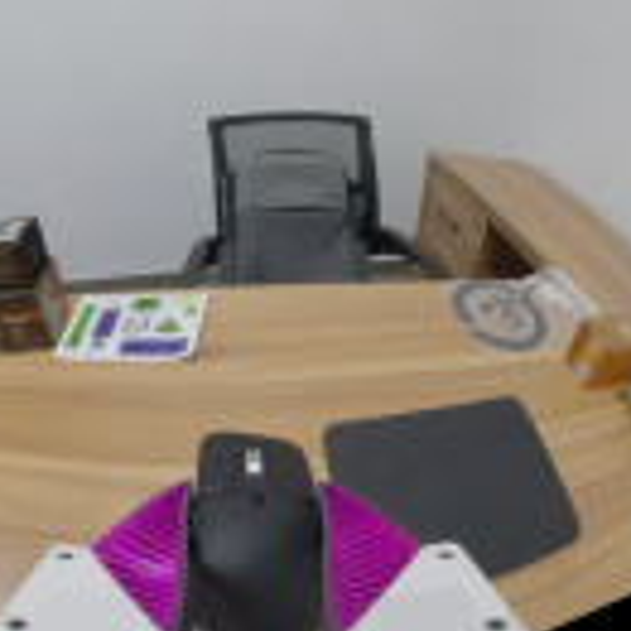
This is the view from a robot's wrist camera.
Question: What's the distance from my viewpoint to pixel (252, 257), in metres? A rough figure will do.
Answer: 0.93 metres

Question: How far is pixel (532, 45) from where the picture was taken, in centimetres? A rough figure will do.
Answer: 121 centimetres

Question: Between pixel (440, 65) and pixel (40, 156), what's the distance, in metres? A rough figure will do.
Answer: 1.64 metres

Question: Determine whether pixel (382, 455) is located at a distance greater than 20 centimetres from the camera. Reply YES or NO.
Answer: YES

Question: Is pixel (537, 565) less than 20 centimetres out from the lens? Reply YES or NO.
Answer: NO

